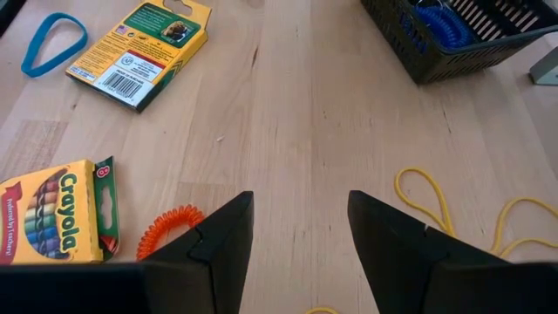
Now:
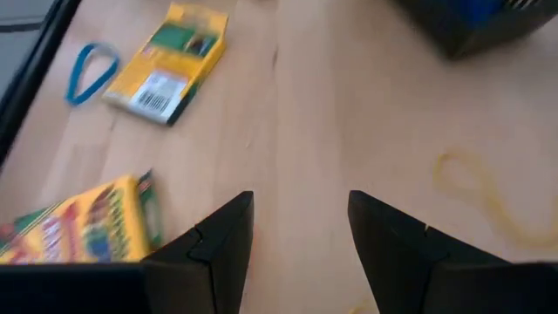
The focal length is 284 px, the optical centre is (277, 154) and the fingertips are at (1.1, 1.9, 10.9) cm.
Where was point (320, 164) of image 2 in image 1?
[291, 168]
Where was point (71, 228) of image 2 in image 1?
[11, 210]
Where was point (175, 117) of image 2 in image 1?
[145, 103]
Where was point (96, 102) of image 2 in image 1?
[58, 76]
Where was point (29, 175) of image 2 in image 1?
out of view
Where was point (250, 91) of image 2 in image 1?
[227, 86]
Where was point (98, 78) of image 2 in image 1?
[63, 52]
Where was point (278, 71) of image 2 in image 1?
[258, 70]
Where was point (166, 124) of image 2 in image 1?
[135, 110]
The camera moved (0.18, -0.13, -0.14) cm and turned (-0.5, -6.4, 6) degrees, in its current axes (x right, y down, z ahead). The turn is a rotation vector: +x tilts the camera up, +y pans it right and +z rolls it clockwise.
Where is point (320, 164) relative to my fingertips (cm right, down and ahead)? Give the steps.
Same point in image 1: (291, 168)
Lens distortion: small
With the camera's turn undone = (291, 168) rotated by (0.5, 6.4, -6) degrees = (324, 162)
Shift in x = 324 − 320 = 4 px, too small to triangulate
Depth ≈ 20.6 cm
Right of the camera = (x − centre x) × depth ÷ focal length = (320 − 277) × 20.6 ÷ 284 = 3.1 cm
Down from the camera = (y − centre y) × depth ÷ focal length = (164 − 154) × 20.6 ÷ 284 = 0.7 cm
Offset = (right, down, depth) − fingertips = (3.1, 0.7, 20.6) − (1.1, 1.9, 10.9) = (2.0, -1.2, 9.7) cm
Between the fingers? no
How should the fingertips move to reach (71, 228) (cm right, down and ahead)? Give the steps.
Same point in image 1: (11, 210)
Lens distortion: small
With the camera's turn undone = (11, 210) rotated by (0.5, 6.4, -6) degrees = (72, 226)
Shift in y = 226 − 228 = -2 px, too small to triangulate
Depth ≈ 19.2 cm
Right of the camera ≈ -14.1 cm
Down from the camera ≈ 5.0 cm
Offset = (right, down, depth) − fingertips = (-14.1, 5.0, 19.2) − (1.1, 1.9, 10.9) = (-15.2, 3.1, 8.3) cm
Between the fingers? no
